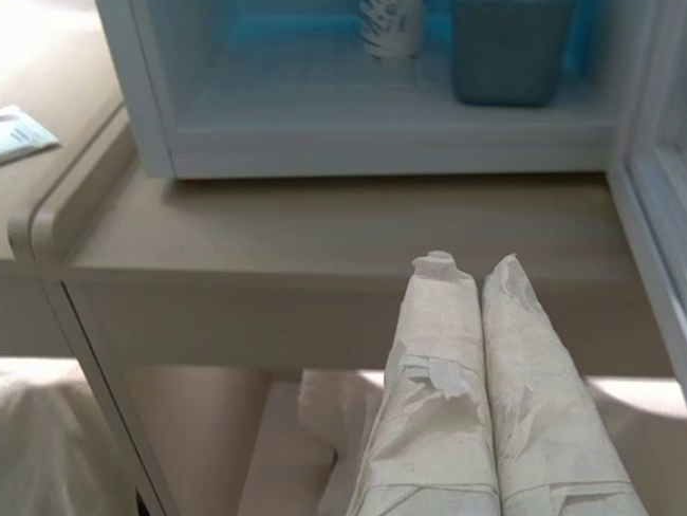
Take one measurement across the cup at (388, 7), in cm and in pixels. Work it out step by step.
Real size ≈ 5.3 cm
Edge pixels: (358, 7), (425, 7)
Size in pixels = 425 − 358 = 67 px
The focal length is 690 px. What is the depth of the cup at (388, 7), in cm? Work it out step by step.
Depth = focal length × real size ÷ size in pixels = 690 × 5.3 ÷ 67 = 54.6 cm
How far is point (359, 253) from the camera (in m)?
0.472
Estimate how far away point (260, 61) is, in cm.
57.2
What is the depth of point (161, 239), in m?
0.482
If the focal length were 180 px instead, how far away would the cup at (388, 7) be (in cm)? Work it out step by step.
Depth = focal length × real size ÷ size in pixels = 180 × 5.3 ÷ 67 = 14.2 cm
